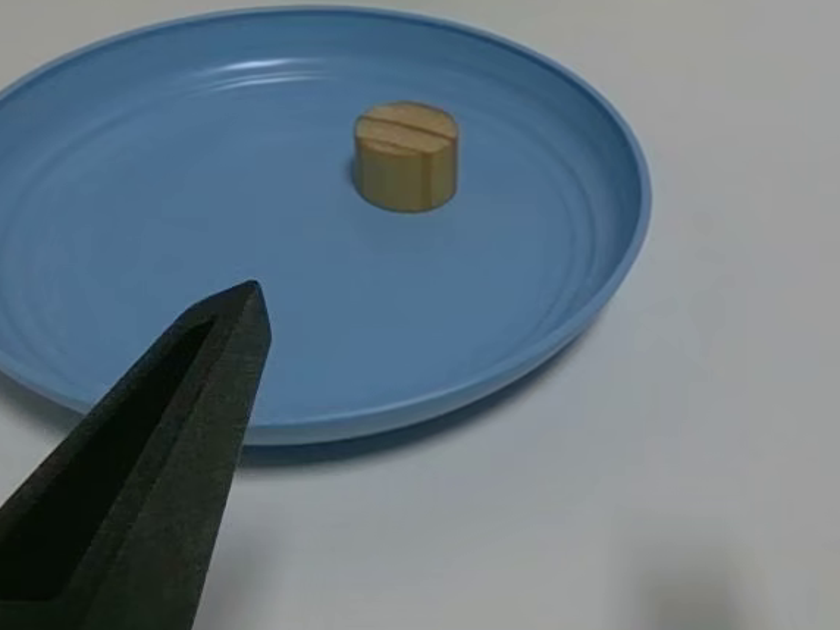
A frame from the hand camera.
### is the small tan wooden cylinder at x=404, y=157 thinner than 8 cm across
yes

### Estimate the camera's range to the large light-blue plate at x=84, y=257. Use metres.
0.267 m

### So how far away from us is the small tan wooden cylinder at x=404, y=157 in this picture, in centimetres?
28.1 cm

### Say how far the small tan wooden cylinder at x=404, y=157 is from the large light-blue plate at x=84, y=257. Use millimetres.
94 mm

